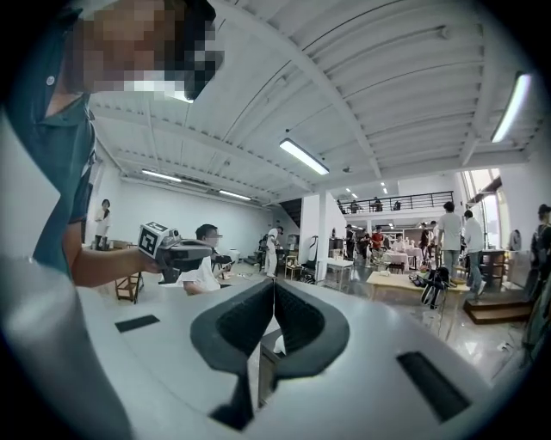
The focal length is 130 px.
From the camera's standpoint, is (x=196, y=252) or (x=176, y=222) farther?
(x=176, y=222)

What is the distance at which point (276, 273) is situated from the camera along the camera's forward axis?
395.4cm

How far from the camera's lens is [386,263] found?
8.483ft

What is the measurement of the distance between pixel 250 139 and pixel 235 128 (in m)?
0.36

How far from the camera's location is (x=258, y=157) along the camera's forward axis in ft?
8.79

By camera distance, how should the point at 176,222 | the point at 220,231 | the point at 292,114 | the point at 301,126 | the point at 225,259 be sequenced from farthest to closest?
the point at 220,231 > the point at 176,222 > the point at 225,259 > the point at 301,126 > the point at 292,114

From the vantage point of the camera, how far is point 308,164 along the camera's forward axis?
2181mm

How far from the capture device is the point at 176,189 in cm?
387.6

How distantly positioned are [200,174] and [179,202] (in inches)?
65.28

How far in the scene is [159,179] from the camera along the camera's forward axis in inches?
136.35

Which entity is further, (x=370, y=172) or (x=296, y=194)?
(x=296, y=194)

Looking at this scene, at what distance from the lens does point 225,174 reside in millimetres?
3617

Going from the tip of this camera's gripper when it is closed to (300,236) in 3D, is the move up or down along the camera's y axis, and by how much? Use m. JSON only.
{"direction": "down", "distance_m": 0.624}

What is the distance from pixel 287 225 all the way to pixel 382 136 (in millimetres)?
4616

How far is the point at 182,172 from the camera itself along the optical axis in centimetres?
311.2

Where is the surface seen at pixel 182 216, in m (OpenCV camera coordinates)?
(-3.497, -0.012, 4.198)

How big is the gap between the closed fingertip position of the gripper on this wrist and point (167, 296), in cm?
182.3

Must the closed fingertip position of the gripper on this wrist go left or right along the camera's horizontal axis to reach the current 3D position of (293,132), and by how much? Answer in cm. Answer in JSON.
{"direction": "right", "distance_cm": 26.9}

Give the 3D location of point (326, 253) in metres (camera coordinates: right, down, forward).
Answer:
(1.401, 1.057, 3.422)

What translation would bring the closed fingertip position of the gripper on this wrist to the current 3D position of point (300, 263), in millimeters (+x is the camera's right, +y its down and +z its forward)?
(780, 1519, 4026)

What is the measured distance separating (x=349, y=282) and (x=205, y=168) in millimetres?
4796

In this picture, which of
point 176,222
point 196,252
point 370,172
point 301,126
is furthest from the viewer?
point 176,222

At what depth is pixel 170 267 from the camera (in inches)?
10.49

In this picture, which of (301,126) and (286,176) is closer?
(301,126)

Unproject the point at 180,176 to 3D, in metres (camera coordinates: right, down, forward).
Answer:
(-3.273, -1.356, 3.687)

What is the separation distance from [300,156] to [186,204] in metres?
4.45

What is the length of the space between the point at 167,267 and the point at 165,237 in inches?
3.08
